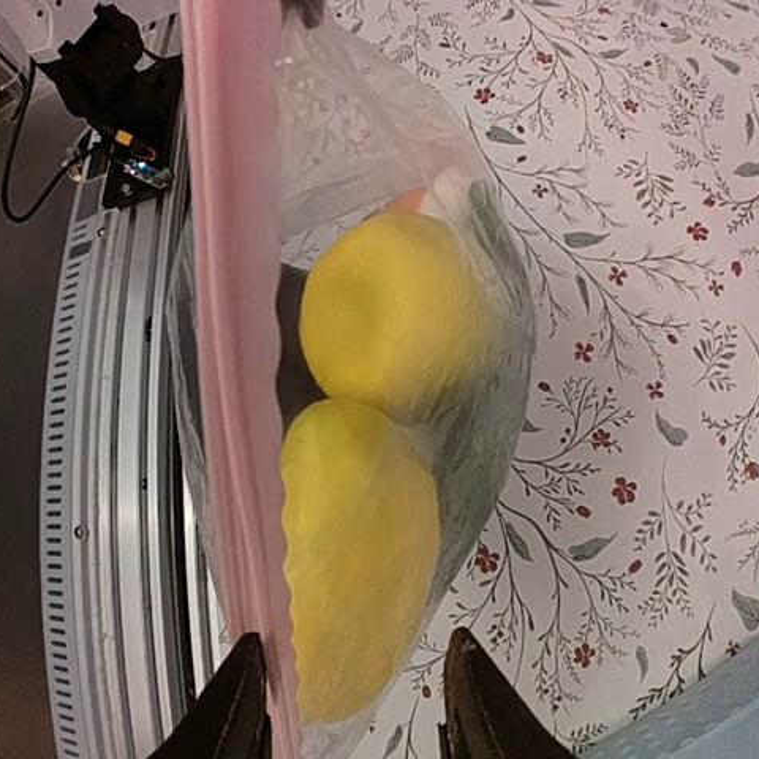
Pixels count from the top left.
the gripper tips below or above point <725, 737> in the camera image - above
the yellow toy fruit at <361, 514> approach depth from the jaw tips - 5.6 cm
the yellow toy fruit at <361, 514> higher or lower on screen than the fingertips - higher
